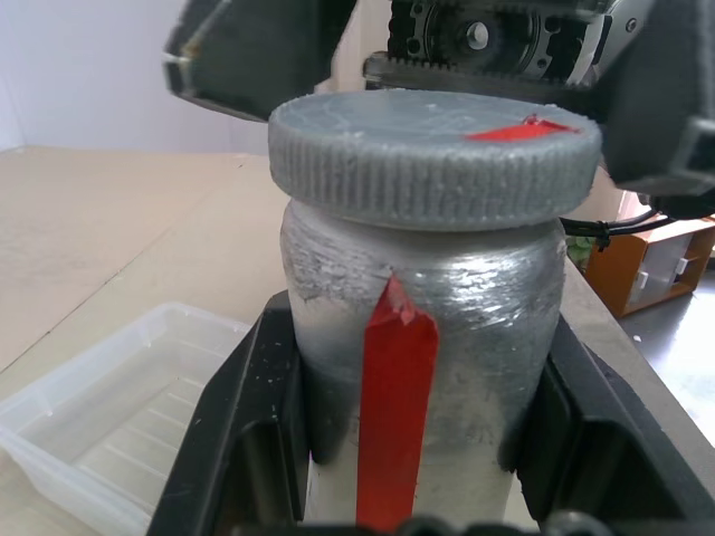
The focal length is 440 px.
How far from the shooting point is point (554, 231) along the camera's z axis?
0.060 metres

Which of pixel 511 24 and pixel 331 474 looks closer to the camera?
pixel 331 474

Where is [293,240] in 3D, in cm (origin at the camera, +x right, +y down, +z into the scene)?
(-0.9, -0.4, 6.3)

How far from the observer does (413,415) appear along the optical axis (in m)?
0.060

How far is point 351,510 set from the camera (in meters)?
0.075

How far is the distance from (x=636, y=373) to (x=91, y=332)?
1.249 ft

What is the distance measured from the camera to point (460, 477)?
6.9 centimetres

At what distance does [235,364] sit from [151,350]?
0.824 ft

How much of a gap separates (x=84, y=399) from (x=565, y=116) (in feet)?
0.901

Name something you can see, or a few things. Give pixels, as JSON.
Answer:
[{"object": "jar", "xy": [420, 324]}, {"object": "orange bin", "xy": [660, 262]}, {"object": "clear plastic box", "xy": [112, 392]}]

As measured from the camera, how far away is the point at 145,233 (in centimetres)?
46.6

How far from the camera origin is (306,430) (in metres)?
0.074

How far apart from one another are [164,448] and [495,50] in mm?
234

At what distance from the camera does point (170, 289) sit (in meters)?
0.372

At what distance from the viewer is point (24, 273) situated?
393 mm

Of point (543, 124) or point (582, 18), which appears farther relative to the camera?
point (582, 18)

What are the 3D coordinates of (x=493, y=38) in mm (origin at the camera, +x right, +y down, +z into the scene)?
(36, -61, 115)

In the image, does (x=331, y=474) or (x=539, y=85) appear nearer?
(x=331, y=474)
